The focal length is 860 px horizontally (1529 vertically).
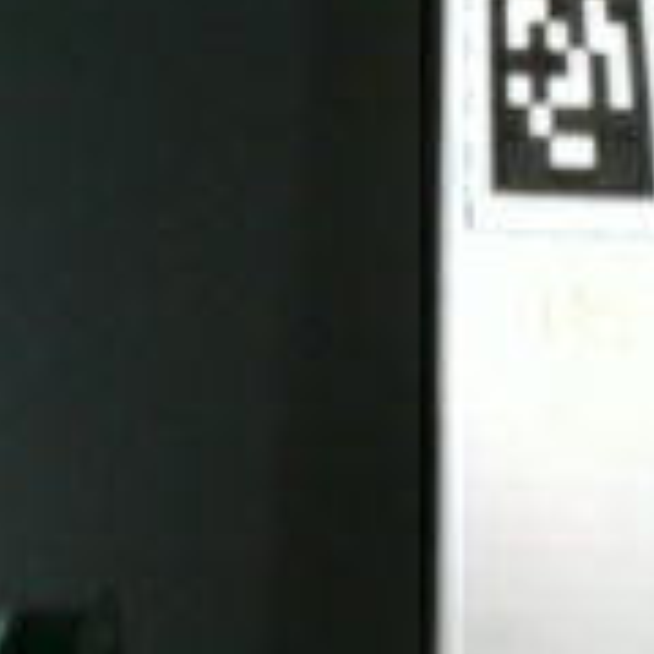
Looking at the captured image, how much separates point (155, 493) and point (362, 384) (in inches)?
1.20

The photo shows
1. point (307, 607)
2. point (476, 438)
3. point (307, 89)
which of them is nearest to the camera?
point (476, 438)

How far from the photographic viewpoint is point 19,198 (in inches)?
5.64

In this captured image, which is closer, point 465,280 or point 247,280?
point 465,280

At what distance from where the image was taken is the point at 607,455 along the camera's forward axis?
8.8cm

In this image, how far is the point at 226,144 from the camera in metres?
0.143

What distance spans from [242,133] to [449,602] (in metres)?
0.071

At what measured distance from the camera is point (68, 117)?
5.80 inches

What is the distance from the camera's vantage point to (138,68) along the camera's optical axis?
0.488 feet

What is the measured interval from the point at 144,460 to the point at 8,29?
0.054m

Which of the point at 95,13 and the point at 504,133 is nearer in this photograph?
the point at 504,133

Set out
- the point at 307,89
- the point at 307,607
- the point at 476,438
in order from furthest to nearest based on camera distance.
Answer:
1. the point at 307,89
2. the point at 307,607
3. the point at 476,438

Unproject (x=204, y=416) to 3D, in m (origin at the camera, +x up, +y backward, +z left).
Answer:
(-0.007, -0.130, 0.018)

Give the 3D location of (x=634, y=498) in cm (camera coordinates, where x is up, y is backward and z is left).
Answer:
(-1.0, -8.7, -3.2)

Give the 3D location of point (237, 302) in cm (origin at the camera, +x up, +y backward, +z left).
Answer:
(0.2, -13.5, 1.4)

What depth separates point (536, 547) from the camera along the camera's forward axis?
3.41 inches

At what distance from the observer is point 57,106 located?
148mm

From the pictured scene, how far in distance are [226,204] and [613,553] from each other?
0.074m

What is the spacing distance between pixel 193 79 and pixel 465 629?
82mm

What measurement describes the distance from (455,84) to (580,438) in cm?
3.0

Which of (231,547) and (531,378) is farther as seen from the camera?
(231,547)

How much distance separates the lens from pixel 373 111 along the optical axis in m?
0.143

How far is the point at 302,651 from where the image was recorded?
11.9 cm
